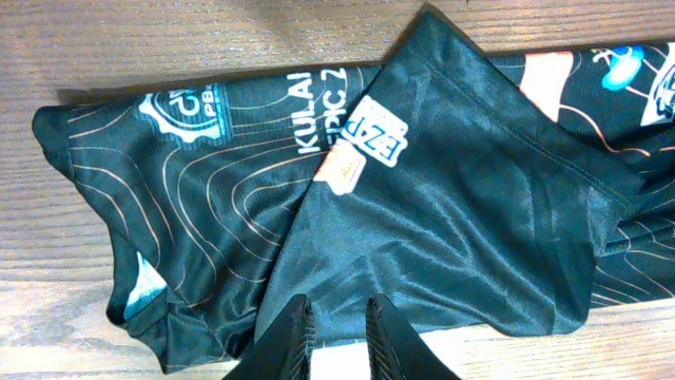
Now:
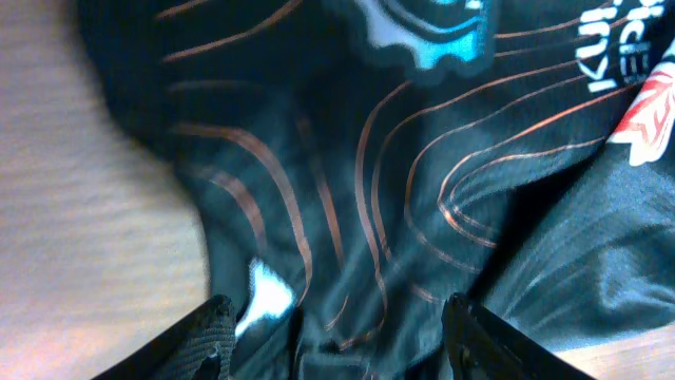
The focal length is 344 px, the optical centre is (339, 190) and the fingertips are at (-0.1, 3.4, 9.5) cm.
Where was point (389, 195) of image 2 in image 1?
[191, 205]
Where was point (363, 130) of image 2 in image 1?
[163, 170]
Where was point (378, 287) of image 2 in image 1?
[210, 265]
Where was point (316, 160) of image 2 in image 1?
[146, 185]
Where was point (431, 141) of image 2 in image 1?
[209, 177]
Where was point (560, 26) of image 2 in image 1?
[278, 120]
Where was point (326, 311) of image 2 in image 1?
[173, 280]
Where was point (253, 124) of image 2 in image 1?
[109, 166]
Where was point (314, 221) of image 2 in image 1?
[155, 219]
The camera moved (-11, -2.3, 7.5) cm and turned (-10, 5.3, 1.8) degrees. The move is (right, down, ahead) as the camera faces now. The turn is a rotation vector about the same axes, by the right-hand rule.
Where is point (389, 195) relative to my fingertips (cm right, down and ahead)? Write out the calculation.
In image 1: (191, 205)
Lens distortion: small
Without the rotation = (191, 205) rotated by (10, -5.3, -1.8) degrees = (150, 149)
Shift in x = 150 - 389 = -239 px
Pixels from centre = 150 - 339 = -189 px
Depth = (focal length * move right - pixels from centre * move ahead) / shift = (344 * (-11) - (-189) * 7.5) / (-239) = (-3784 - (-1417.5)) / (-239) = -2366.5 / (-239) = 9.9 cm
Right of the camera = (x - centre x) * depth / focal length = (389 - 339) * 9.9 / 344 = 1.4 cm
Down from the camera = (y - centre y) * depth / focal length = (195 - 190) * 9.9 / 344 = 0.1 cm
Offset = (right, down, depth) - fingertips = (1.4, 0.1, 9.9) - (-0.1, 3.4, 9.5) = (1.5, -3.3, 0.4) cm
Between the fingers? no
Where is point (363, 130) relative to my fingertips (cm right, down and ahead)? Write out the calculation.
In image 1: (163, 170)
Lens distortion: small
Without the rotation = (163, 170) rotated by (10, -5.3, -1.8) degrees = (114, 112)
Shift in x = 114 - 363 = -249 px
Pixels from centre = 114 - 339 = -225 px
Depth = (focal length * move right - pixels from centre * move ahead) / shift = (344 * (-11) - (-225) * 7.5) / (-249) = (-3784 - (-1687.5)) / (-249) = -2096.5 / (-249) = 8.4 cm
Right of the camera = (x - centre x) * depth / focal length = (363 - 339) * 8.4 / 344 = 0.6 cm
Down from the camera = (y - centre y) * depth / focal length = (130 - 190) * 8.4 / 344 = -1.5 cm
Offset = (right, down, depth) - fingertips = (0.6, -1.5, 8.4) - (-0.1, 3.4, 9.5) = (0.7, -4.9, -1.1) cm
Between the fingers? no
